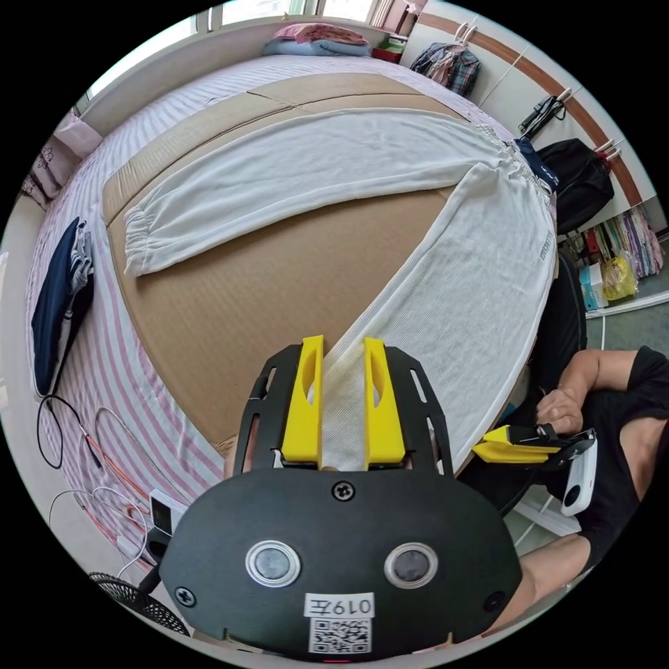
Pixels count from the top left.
Compute the depth of the surface at (462, 302) in camera coordinates. Reply in plain English.
=> It's about 12.0 inches away.
The surface at (481, 377) is further than the surface at (210, 425) by how much? Reply in plain English.
=> 2.6 inches more distance.
The surface at (232, 205) or the surface at (358, 172), which one's closer? Reply in plain English.
=> The surface at (232, 205) is nearer.
If I drew a straight line from the surface at (232, 205) to the surface at (210, 425), how long would it be? Reply in plain English.
=> 14.0 inches
What's the distance from my viewpoint to the surface at (189, 235)? Reply in plain English.
=> Depth: 9.7 inches.
